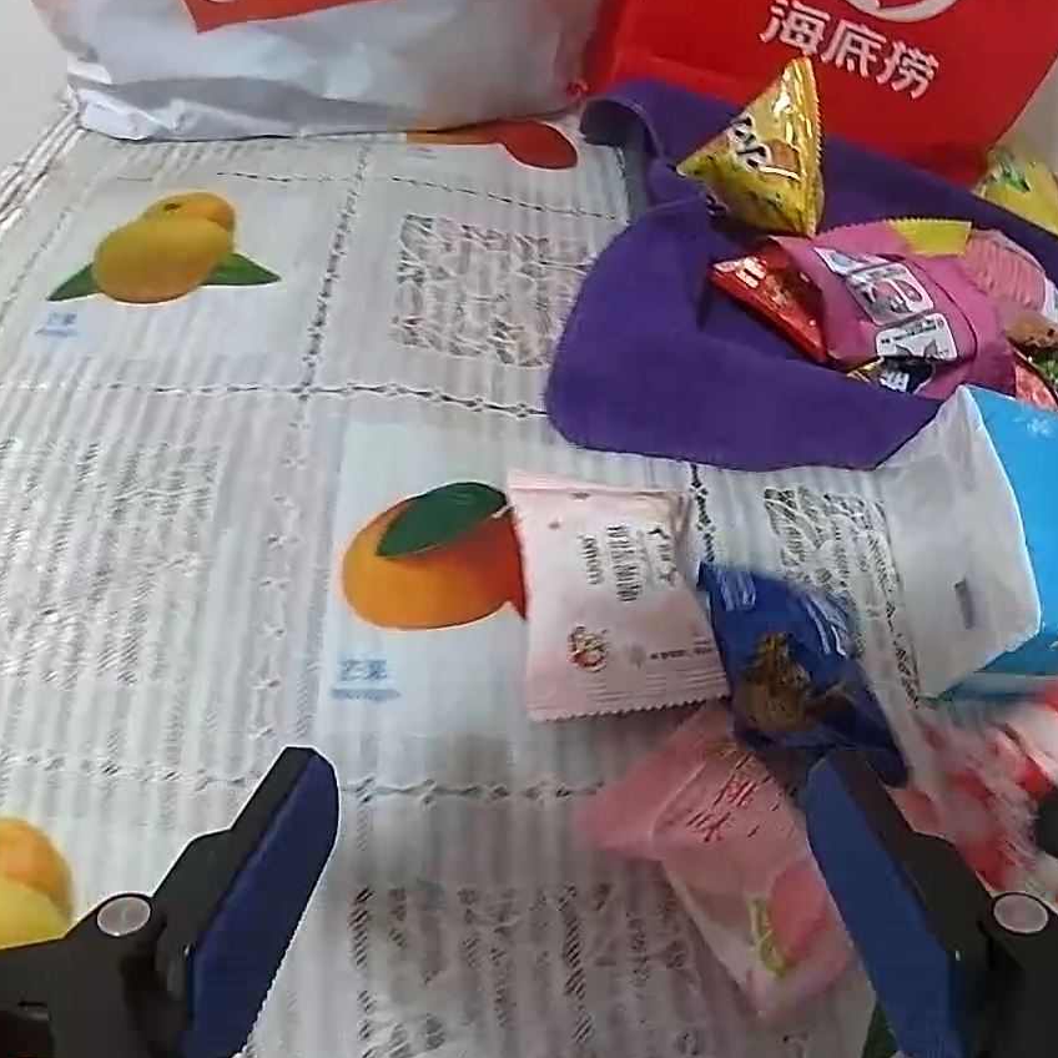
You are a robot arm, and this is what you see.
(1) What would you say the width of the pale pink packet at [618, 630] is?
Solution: It measures about 41 mm.
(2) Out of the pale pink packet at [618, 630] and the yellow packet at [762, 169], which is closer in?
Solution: The pale pink packet is closer to the camera.
